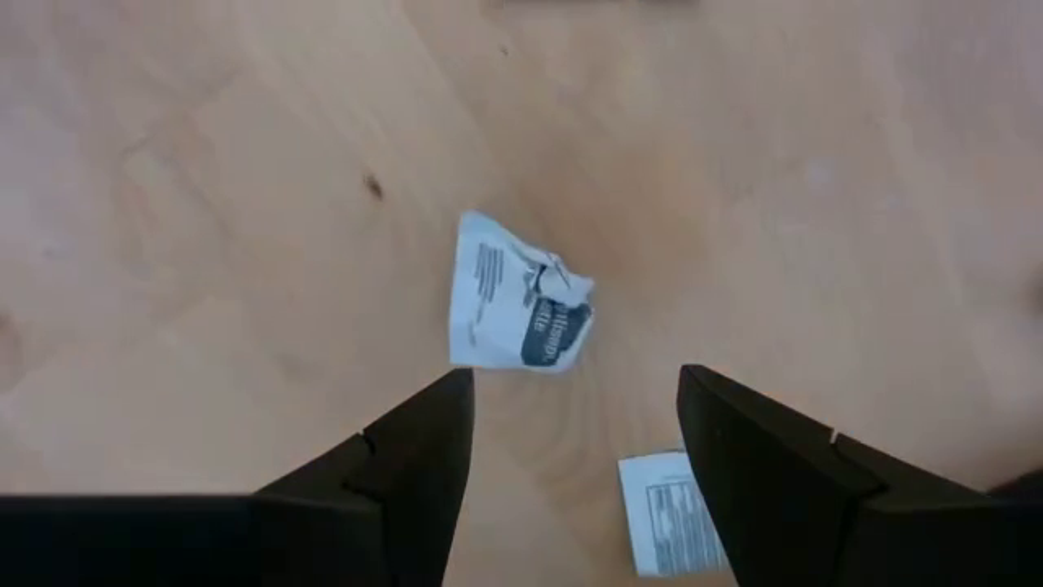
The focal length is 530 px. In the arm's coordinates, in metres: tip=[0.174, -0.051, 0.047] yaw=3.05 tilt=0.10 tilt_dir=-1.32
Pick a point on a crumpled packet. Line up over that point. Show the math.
Crumpled packet: at (523, 313)
Where the gripper would land: (564, 322)
Gap right in the picture ≈ -0.012 m
Gap up in the picture ≈ 0.000 m
Picture right, in the arm's axes = (cos(yaw), sin(yaw)) = (cos(3.05), sin(3.05)) = (-0.996, 0.091)
Picture up, in the arm's axes = (-sin(yaw), cos(yaw)) = (-0.091, -0.996)
Move = gap right * picture right + gap up * picture up = -0.012 * (-0.996, 0.091) + 0.000 * (-0.091, -0.996) = (0.012, -0.001) m
New position = tip + move = (0.174, -0.051) + (0.012, -0.001) = (0.186, -0.052) m
Distance to move = sqrt(0.012^2 + (-0.001)^2) = 0.012 m
Lined up to begin with (within 0.02 m)? 0.012 < 0.02, so yes
